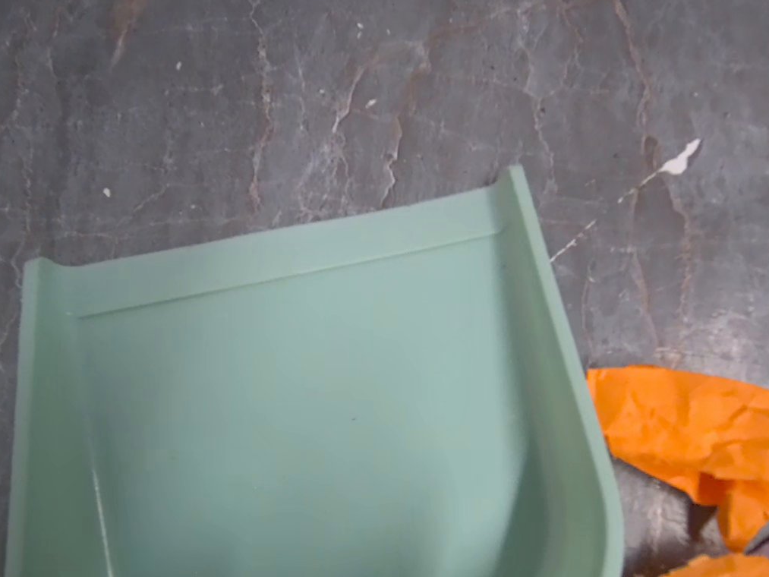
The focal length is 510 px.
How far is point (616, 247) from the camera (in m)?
0.16
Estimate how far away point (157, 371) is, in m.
0.15
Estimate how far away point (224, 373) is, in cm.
15.0
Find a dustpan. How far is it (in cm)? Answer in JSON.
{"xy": [308, 442], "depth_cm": 14.5}
